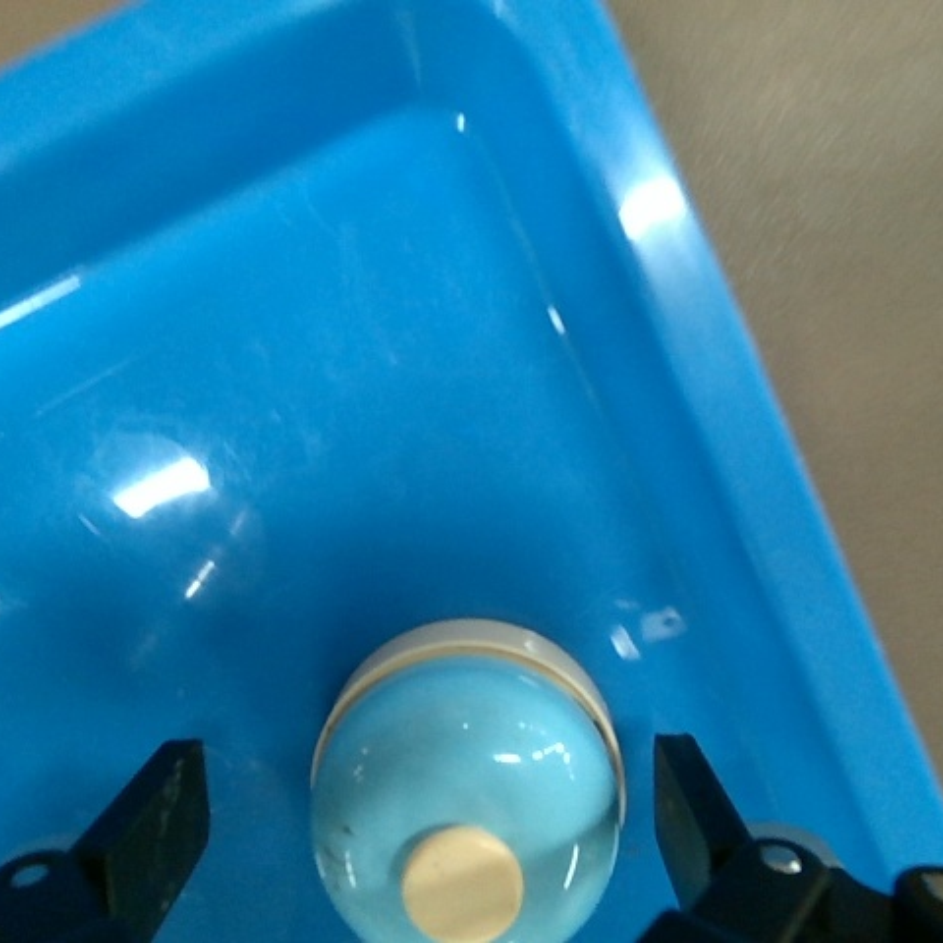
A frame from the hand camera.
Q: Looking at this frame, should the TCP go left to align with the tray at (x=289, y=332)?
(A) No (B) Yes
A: (B)
